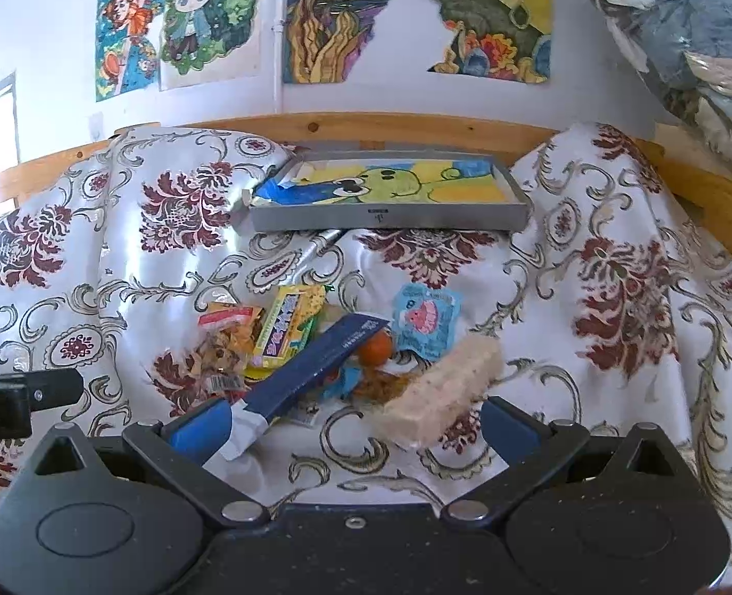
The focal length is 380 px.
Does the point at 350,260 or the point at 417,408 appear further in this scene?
the point at 350,260

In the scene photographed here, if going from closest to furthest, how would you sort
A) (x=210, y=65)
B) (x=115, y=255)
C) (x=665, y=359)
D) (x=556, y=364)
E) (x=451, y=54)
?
(x=665, y=359), (x=556, y=364), (x=115, y=255), (x=451, y=54), (x=210, y=65)

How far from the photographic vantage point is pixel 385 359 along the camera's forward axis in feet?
1.104

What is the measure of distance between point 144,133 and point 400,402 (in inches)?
24.95

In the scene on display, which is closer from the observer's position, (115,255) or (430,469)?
(430,469)

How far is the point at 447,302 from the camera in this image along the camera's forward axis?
38.7 centimetres

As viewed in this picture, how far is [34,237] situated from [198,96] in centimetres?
51.3

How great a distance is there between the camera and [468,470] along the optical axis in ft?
0.752

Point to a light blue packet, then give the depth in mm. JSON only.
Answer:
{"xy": [424, 326], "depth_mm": 364}

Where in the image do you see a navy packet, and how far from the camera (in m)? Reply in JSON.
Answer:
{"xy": [321, 370], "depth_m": 0.280}

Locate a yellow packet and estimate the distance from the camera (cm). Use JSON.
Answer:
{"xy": [288, 331], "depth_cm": 34.5}

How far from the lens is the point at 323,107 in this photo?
705 mm

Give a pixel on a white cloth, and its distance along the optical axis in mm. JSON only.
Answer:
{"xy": [584, 364], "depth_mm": 262}

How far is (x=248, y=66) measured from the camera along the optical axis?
2.224 ft

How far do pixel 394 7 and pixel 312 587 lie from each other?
813 mm

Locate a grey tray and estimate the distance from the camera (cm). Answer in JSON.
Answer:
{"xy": [388, 215], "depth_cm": 45.3}

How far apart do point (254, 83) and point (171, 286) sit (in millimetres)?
522

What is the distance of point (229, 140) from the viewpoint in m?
0.581

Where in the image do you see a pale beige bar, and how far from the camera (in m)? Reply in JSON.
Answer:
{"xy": [442, 390], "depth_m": 0.248}

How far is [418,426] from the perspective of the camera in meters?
0.219

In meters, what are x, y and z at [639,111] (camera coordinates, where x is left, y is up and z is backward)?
(-0.564, 0.385, -0.574)

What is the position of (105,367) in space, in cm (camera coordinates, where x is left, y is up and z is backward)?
(25.0, -6.6, -30.4)

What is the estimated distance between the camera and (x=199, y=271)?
1.491ft
